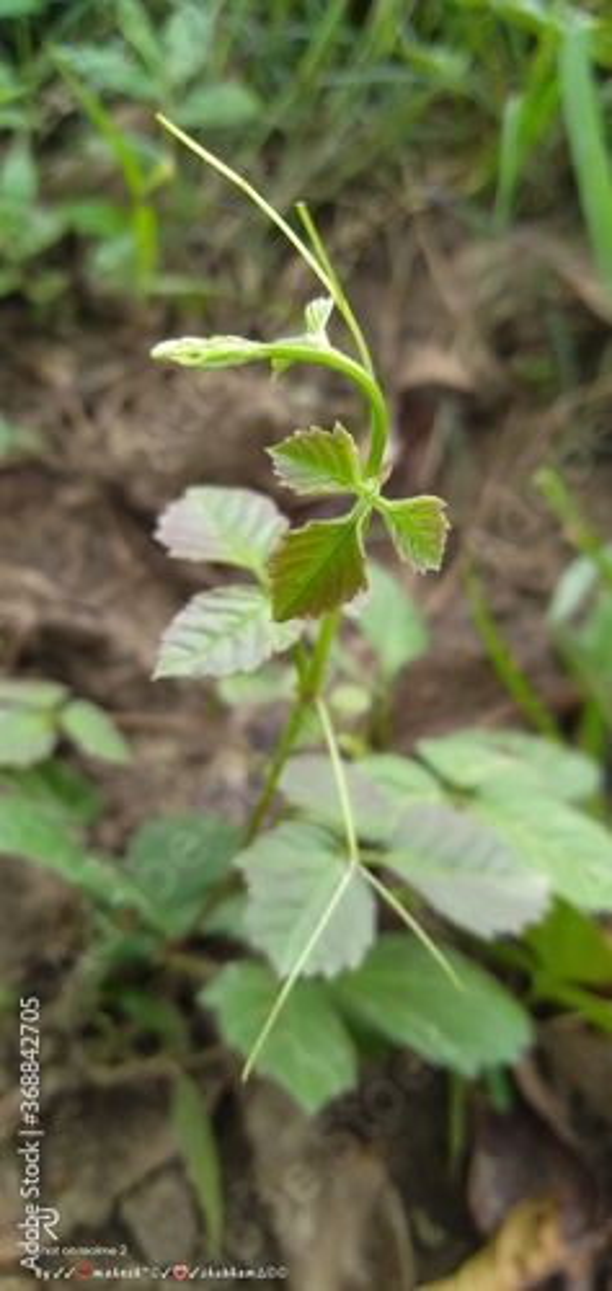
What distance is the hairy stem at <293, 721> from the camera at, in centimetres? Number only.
39
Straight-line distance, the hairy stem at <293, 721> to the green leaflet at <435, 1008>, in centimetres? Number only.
9
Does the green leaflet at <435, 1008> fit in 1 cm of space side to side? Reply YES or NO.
NO
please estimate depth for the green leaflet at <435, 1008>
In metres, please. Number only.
0.44
